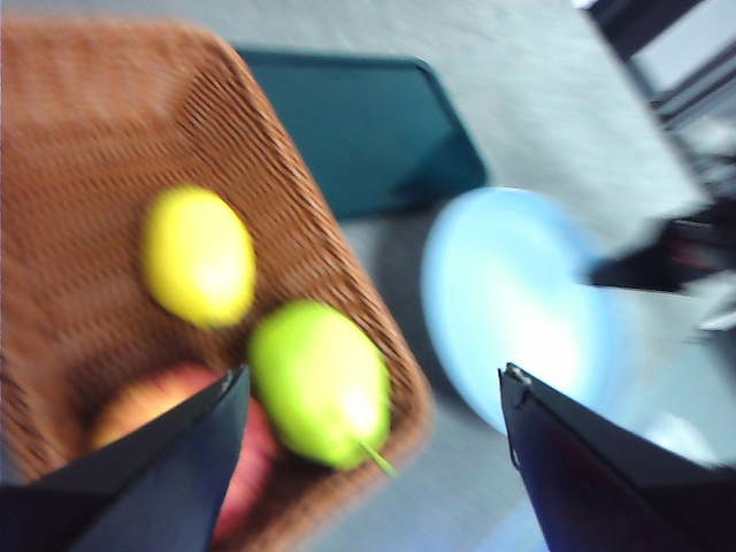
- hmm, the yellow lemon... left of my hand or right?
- Hmm, left.
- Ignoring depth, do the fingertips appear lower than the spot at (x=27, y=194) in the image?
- Yes.
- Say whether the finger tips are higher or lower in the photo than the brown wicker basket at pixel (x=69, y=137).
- In the photo, the finger tips appear lower than the brown wicker basket at pixel (x=69, y=137).
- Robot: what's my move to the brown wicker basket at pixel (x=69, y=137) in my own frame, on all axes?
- About 18.6 cm left, 3.9 cm up and 21.3 cm forward.
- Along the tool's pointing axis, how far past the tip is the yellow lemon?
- 15.0 cm more.
